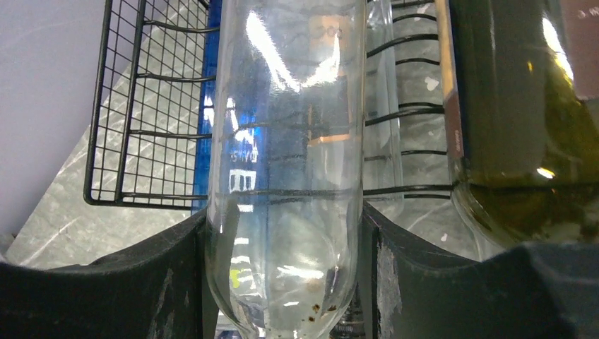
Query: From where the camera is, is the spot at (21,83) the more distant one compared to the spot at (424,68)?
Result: yes
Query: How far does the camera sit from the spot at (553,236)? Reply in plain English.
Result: Roughly 108 mm.
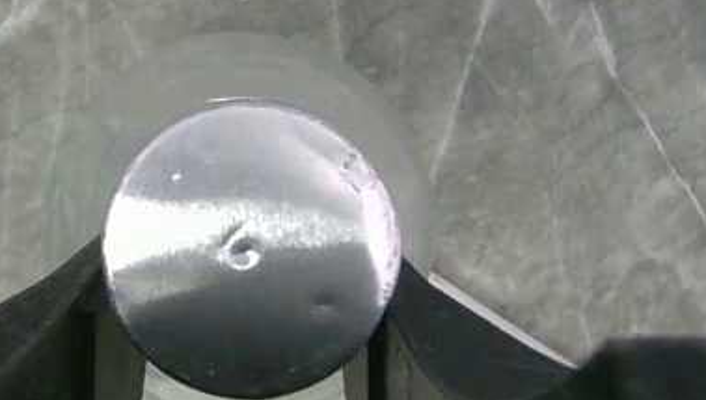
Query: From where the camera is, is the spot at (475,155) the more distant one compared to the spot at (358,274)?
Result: yes
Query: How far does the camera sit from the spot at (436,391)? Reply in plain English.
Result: Roughly 73 mm.
